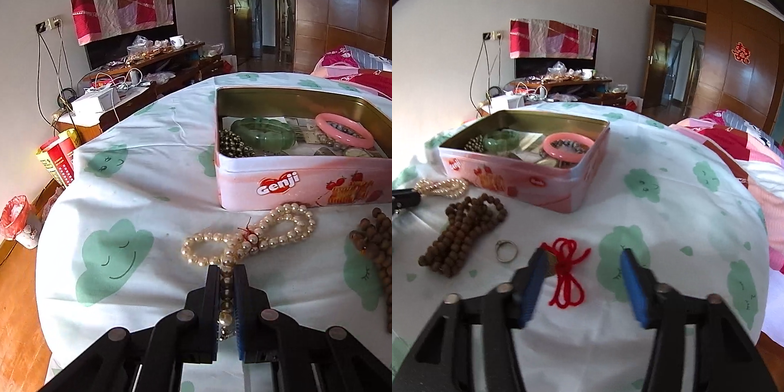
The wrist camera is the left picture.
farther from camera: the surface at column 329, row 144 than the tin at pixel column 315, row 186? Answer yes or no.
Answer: yes
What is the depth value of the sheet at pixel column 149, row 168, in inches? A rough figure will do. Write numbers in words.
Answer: eight inches
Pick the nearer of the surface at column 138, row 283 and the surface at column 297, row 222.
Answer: the surface at column 138, row 283
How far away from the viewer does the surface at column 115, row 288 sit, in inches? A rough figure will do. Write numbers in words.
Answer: five inches
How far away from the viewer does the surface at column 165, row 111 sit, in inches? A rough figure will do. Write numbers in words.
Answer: eleven inches
